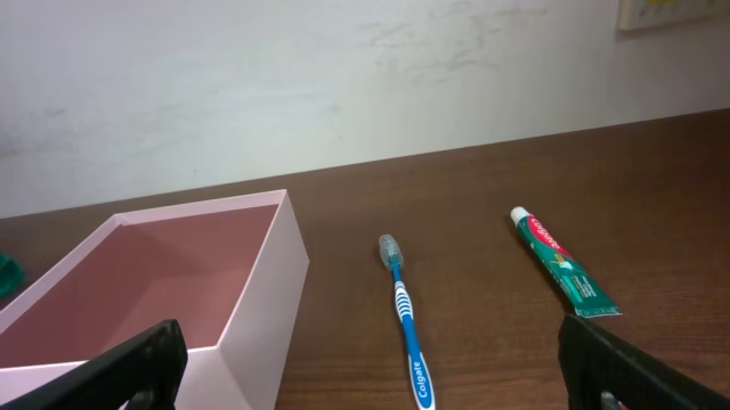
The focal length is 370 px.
Where does the blue toothbrush sit laterally compared with the fingertips (mm)? 34 mm to the right
How far forward must the end effector still travel before its fingertips draw level with the blue toothbrush (mm)? 162 mm
What direction, left or right, puts the gripper in line with the toothpaste tube? Right
how far till the fingertips are even with the toothpaste tube
Answer in mm. 193 mm
